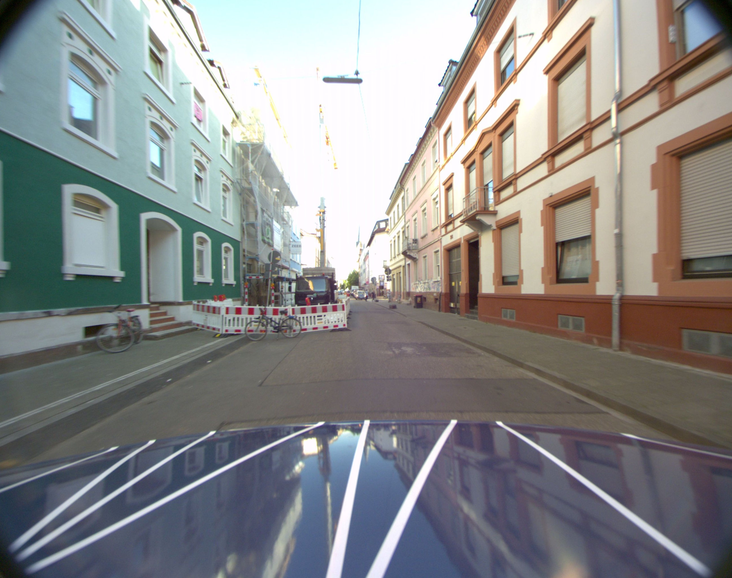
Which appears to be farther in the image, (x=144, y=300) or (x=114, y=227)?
(x=144, y=300)

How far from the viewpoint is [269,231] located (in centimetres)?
1687

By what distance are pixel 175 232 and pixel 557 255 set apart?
12.5 metres

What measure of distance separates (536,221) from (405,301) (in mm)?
17799

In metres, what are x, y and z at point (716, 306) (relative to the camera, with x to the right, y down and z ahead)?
(5.49, 0.24, 4.05)

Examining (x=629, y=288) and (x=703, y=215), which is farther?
(x=629, y=288)

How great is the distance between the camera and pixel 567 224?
23.1ft

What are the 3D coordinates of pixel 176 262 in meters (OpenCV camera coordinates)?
(-6.86, -1.06, 9.24)

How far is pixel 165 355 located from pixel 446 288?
1332 cm

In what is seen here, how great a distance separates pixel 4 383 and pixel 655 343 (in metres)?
11.7

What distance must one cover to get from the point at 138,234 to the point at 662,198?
12.5 meters

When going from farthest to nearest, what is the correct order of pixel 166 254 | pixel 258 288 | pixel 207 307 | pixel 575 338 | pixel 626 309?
pixel 258 288 → pixel 207 307 → pixel 166 254 → pixel 575 338 → pixel 626 309

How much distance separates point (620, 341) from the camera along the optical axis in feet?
17.6

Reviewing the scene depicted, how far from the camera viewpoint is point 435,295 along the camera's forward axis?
55.8 feet

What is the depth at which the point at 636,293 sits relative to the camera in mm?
5192

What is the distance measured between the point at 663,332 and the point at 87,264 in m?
12.4

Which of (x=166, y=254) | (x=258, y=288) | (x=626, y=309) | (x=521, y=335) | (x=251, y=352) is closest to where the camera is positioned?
(x=626, y=309)

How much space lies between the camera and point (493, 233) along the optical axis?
33.3 feet

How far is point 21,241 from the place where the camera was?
4.83 metres

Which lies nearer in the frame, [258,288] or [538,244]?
[538,244]

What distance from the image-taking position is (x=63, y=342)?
552cm

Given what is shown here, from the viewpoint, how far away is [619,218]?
5356 millimetres

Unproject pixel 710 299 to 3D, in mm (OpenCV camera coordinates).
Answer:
(5503, 112, 4125)
